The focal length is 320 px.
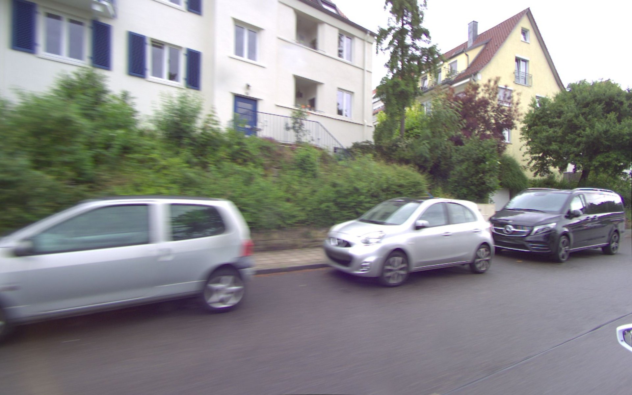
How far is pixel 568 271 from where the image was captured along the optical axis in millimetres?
6840

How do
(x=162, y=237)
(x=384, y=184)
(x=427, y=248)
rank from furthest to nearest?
1. (x=384, y=184)
2. (x=427, y=248)
3. (x=162, y=237)

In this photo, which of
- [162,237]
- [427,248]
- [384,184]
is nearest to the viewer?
[162,237]

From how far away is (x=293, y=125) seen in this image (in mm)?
14103

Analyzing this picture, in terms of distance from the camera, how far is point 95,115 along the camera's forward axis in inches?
346

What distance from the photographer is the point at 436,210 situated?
6653 mm

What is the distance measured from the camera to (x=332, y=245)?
589 cm

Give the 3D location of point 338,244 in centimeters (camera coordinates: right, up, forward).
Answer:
(36, -76, 577)

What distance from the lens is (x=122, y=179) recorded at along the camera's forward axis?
7.14 metres

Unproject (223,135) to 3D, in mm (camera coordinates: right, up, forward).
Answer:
(-2938, 1936, 10063)

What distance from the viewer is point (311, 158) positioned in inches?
401

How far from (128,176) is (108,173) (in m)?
0.40

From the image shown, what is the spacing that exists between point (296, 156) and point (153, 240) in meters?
6.50

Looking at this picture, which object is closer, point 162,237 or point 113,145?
point 162,237

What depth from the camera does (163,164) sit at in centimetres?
831

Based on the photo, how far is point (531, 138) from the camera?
21.7m

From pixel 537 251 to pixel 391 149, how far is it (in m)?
7.17

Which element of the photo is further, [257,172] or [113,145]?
[257,172]

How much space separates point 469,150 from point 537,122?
37.3 ft

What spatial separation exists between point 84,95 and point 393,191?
889cm

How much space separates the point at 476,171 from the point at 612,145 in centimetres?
1097

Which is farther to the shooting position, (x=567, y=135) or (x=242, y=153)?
(x=567, y=135)

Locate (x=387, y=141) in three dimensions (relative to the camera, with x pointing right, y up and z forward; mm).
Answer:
(3348, 2736, 15710)
